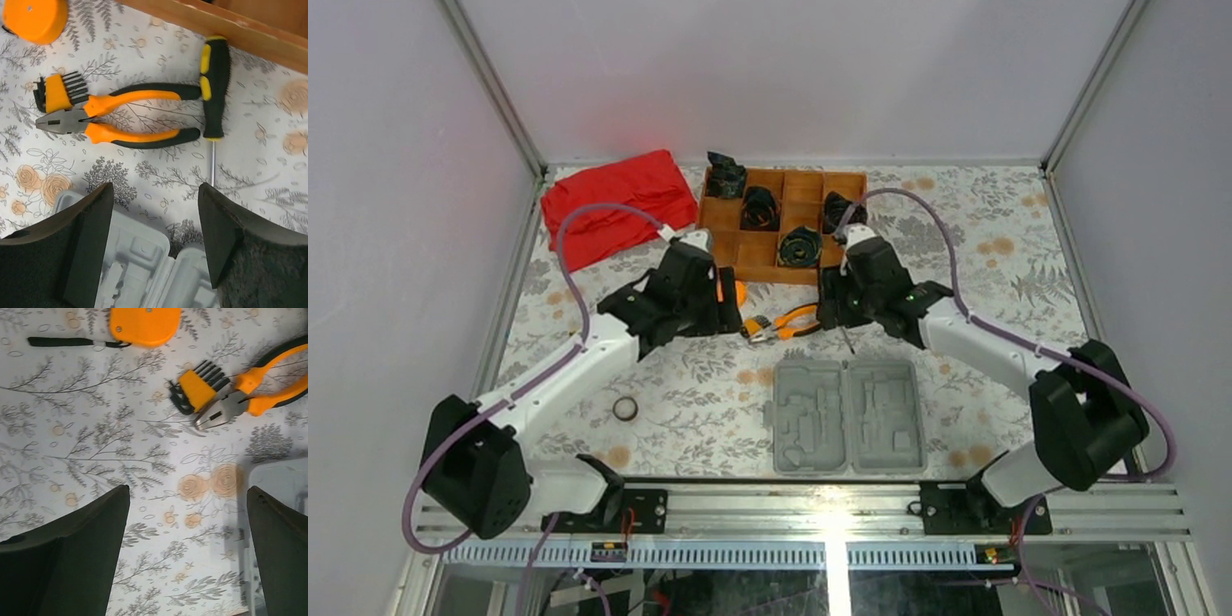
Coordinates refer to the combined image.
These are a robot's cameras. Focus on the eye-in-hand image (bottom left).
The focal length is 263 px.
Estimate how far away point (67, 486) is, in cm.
24.7
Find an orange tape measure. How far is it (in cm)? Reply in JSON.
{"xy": [145, 316], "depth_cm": 21.7}
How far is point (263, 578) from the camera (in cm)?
11.7
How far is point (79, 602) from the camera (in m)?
0.08
